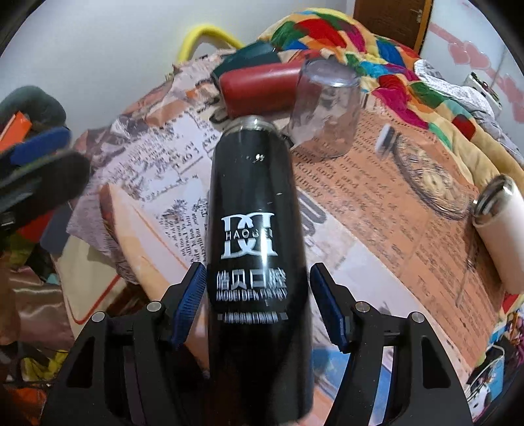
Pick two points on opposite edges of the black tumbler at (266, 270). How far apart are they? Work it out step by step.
True span ≈ 5.5 cm
Endpoints: (207, 271), (306, 270)
Apparent span = sqrt((306 - 207)^2 + (271 - 270)^2) = 99 px
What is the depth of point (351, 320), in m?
0.066
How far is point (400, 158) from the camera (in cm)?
18.4
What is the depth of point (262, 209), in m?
0.111
